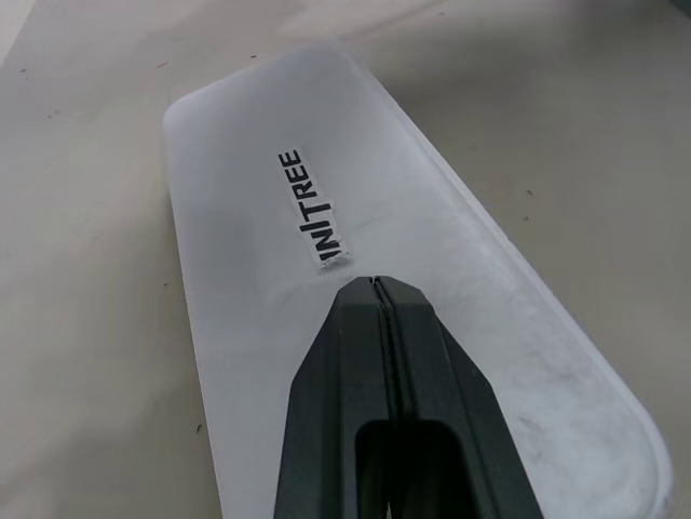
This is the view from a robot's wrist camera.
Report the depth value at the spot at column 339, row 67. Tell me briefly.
Somewhere near 15.1 centimetres.
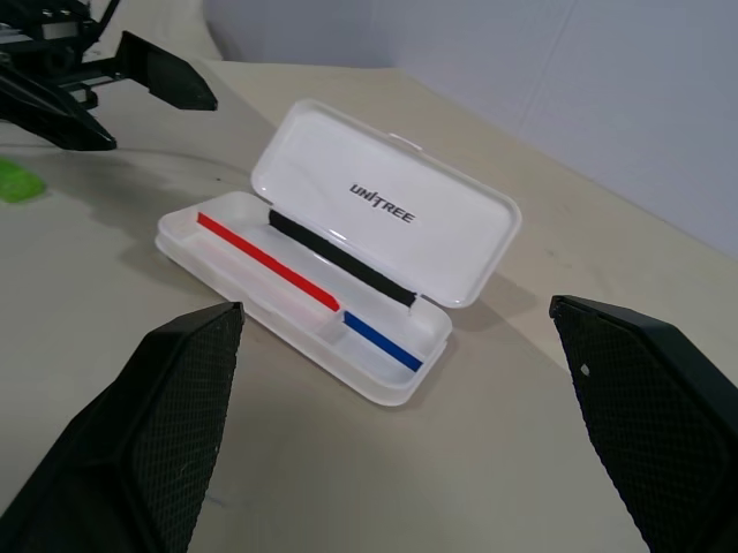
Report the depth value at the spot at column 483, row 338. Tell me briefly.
Somewhere near 32.3 centimetres.
